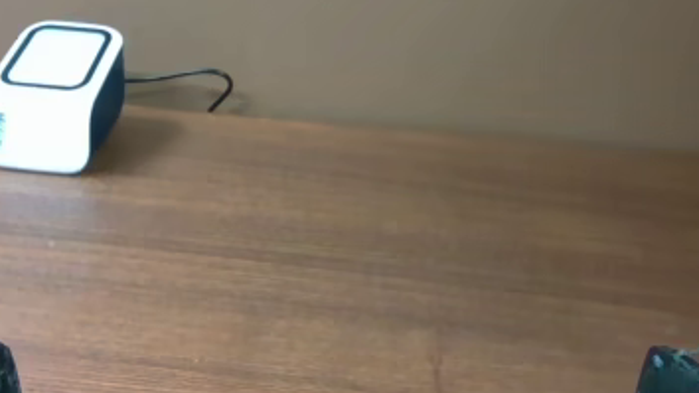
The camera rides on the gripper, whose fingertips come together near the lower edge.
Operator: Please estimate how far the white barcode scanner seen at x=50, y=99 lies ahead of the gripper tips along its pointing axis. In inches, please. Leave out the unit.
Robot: 15.0
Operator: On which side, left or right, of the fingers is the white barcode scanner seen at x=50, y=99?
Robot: left
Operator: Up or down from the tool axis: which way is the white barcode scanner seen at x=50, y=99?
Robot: down
